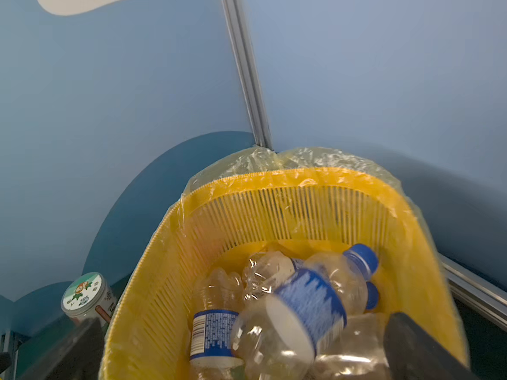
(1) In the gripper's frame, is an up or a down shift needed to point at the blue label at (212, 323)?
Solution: down
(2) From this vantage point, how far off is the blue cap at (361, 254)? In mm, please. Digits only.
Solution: 301
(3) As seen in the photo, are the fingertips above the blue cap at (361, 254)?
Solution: no
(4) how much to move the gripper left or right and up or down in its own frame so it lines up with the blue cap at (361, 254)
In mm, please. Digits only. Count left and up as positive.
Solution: [-136, -125]
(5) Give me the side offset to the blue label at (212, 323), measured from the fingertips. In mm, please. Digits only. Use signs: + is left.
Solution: 20
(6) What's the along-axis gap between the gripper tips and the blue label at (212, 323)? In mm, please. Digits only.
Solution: 142
